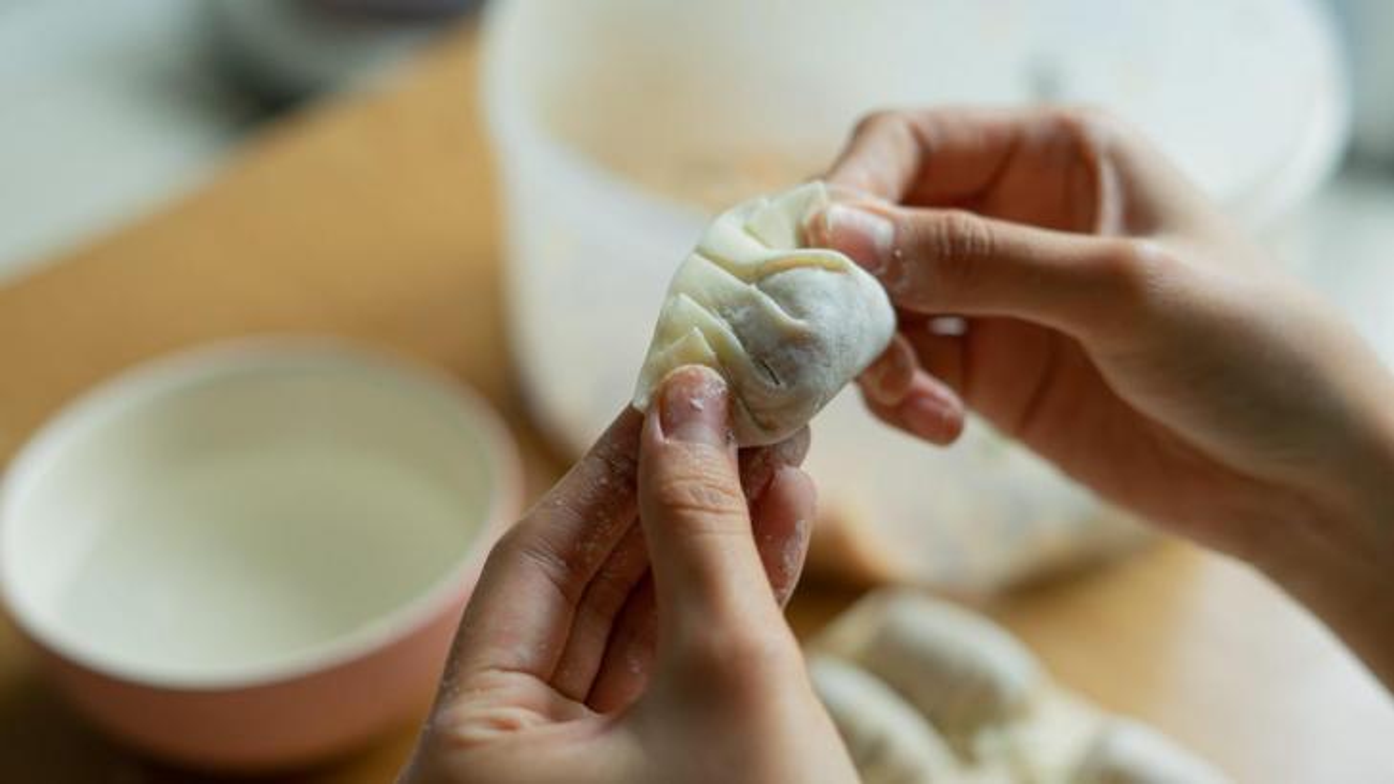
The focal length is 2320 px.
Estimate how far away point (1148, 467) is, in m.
0.551
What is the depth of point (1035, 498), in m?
0.632
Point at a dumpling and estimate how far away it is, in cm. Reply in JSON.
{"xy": [769, 316], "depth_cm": 45.1}
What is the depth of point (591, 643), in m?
0.444
